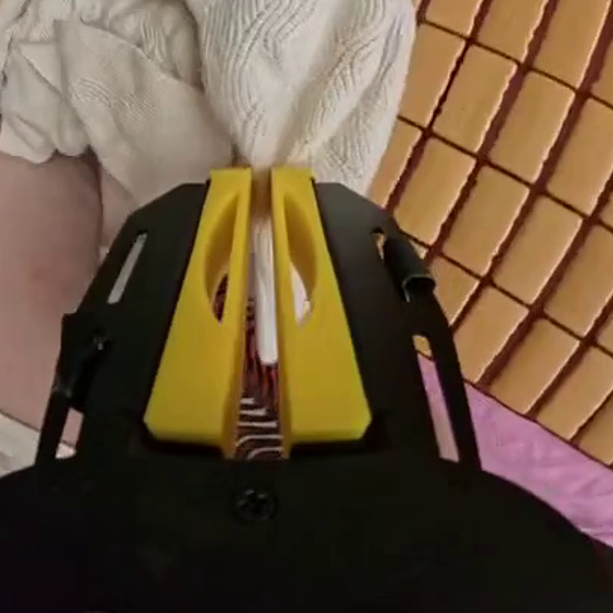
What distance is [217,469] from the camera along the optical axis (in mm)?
57

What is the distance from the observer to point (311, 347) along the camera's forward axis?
76 mm

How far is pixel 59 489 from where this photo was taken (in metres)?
0.05

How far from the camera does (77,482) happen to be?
5.3 cm

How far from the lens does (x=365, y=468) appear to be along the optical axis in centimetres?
5.9

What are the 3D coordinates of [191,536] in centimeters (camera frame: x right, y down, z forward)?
(-1.3, 3.0, 5.1)

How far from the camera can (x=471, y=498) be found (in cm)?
5.6

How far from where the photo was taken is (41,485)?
0.05 metres

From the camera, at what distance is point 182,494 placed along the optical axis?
54 millimetres

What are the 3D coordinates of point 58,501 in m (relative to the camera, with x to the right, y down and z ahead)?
(-0.032, 0.029, 0.051)

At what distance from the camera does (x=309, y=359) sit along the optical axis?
0.07 metres
